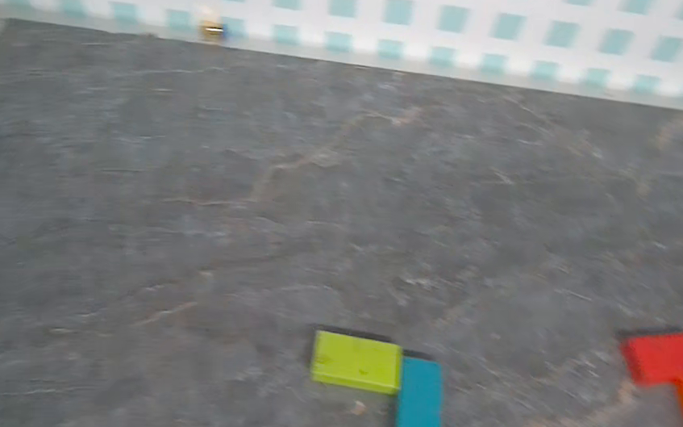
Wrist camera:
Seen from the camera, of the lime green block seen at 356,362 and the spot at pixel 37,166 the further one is the spot at pixel 37,166.
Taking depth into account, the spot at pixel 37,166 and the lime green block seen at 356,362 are 30.9 cm apart.
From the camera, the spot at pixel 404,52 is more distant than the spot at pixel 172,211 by 16.3 cm.
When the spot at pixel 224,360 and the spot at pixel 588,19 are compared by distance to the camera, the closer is the spot at pixel 224,360.
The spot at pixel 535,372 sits 41.5 cm from the camera.
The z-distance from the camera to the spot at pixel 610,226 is 49.9 cm.
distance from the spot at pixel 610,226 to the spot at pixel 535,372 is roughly 16.5 cm
